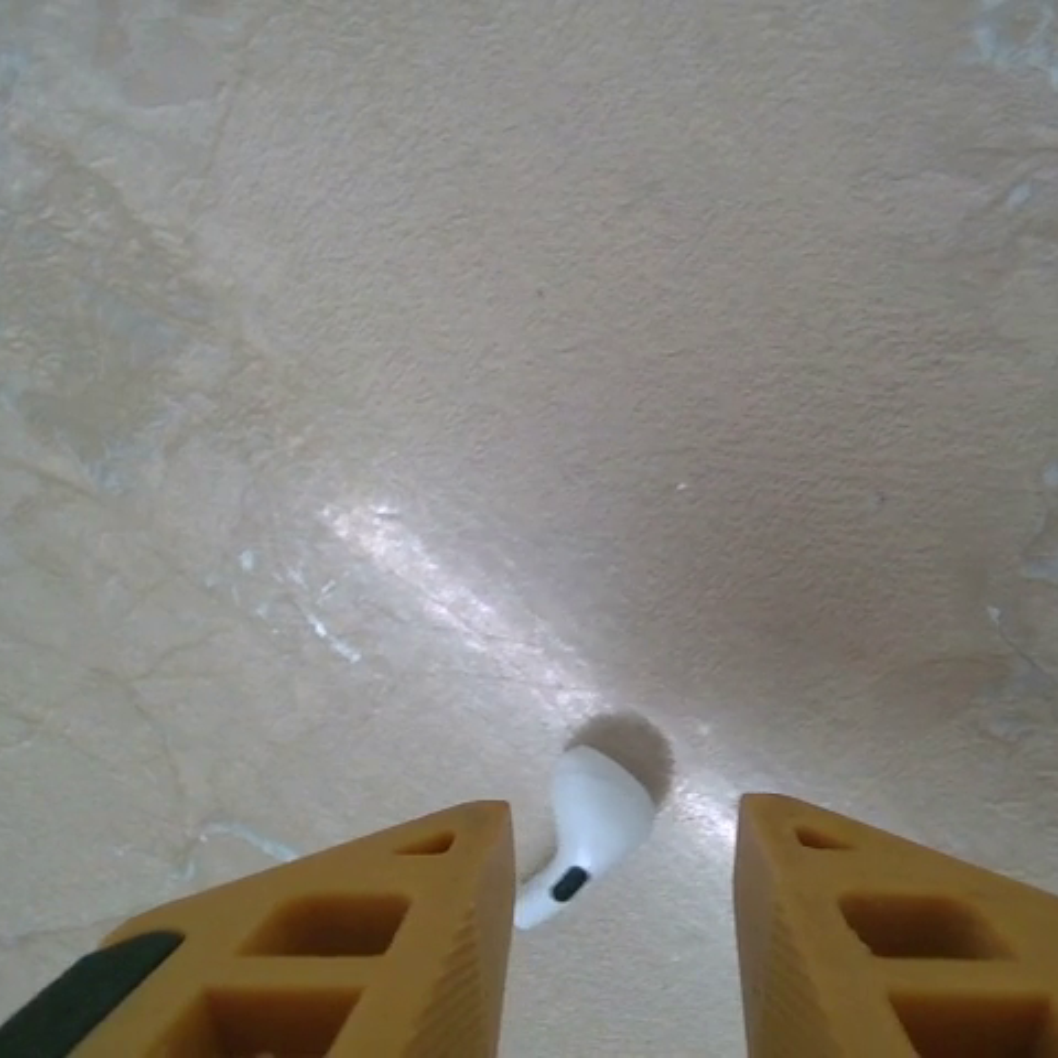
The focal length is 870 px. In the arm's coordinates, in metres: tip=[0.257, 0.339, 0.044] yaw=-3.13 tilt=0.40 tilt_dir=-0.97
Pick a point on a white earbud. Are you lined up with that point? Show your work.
White earbud: at (605, 810)
Where the gripper would land: (678, 731)
Error right in the image ≈ -0.009 m
Error up in the image ≈ -0.011 m
Image right, in the arm's axes = (cos(yaw), sin(yaw)) = (cos(-3.13), sin(-3.13)) = (-1.000, -0.012)
Image up, in the arm's axes = (-sin(yaw), cos(yaw)) = (0.012, -1.000)
Move = error right · image right + error up · image up = -0.009 · (-1.000, -0.012) + (-0.011) · (0.012, -1.000) = (0.009, 0.011) m
Goal = tip + move = (0.257, 0.339) + (0.009, 0.011) = (0.266, 0.350) m
Length of the move = √(0.009² + 0.011²) = 0.014 m
Lined up (within 0.02 m)? 0.014 < 0.02, so yes
